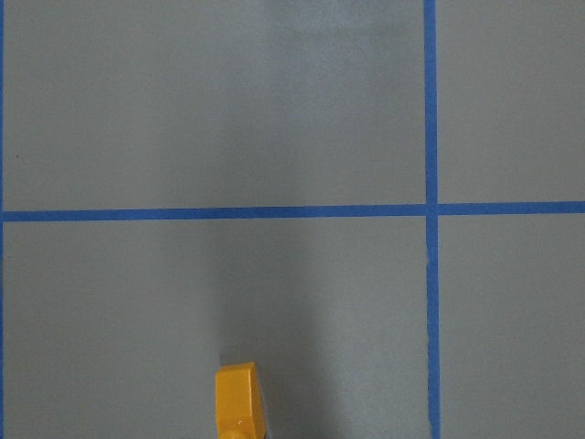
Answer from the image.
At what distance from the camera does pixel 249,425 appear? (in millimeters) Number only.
337
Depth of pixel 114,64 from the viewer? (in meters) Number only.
0.389
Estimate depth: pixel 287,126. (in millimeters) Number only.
374
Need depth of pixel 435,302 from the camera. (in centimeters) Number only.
36.2
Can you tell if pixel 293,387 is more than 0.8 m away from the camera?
No
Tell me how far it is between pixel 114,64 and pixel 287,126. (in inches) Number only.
6.7
